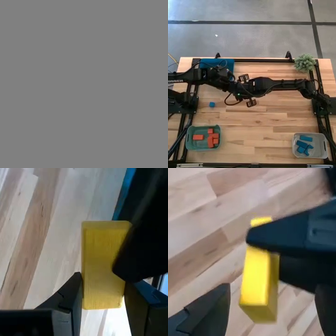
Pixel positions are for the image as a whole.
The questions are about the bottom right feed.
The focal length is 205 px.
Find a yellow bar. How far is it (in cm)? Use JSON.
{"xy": [260, 285], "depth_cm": 10.8}
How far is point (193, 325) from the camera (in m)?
0.06
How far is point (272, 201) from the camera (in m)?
0.42
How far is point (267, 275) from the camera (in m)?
0.11
